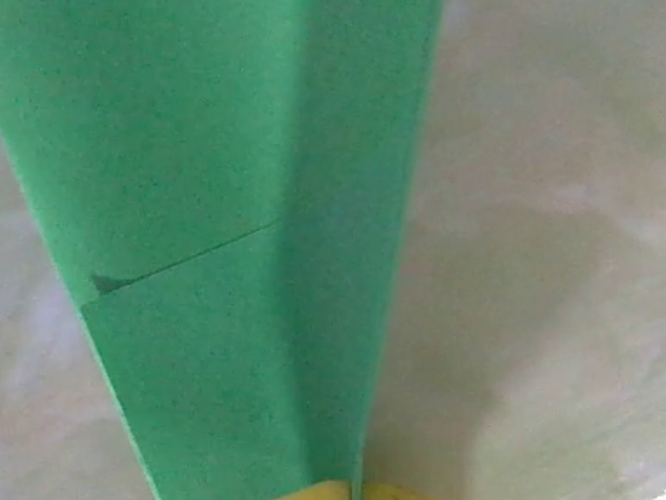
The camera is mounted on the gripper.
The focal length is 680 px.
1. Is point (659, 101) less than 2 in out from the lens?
Nope.
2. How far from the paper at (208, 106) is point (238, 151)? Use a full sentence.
Point (238, 151) and the paper at (208, 106) sit about 0.3 in from each other.
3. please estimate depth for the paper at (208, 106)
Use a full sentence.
Along the camera's viewing axis, the paper at (208, 106) is 4.0 in out.
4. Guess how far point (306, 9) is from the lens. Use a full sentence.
Along the camera's viewing axis, point (306, 9) is 4.0 in out.
